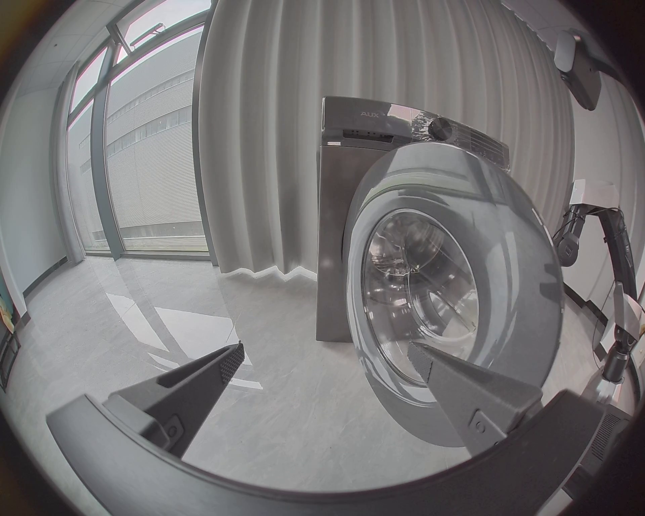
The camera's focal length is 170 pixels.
**Is the spot at pixel x=182, y=247 less than 0.57 m away from where the picture was taken? Answer in JSON.**
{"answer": false}

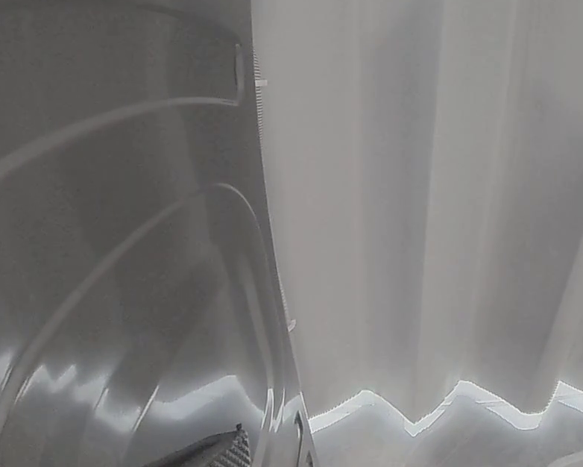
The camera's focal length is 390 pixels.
**Is the spot at pixel x=295, y=223 less than 0.42 m away from where the picture was taken? Answer in JSON.**
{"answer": false}

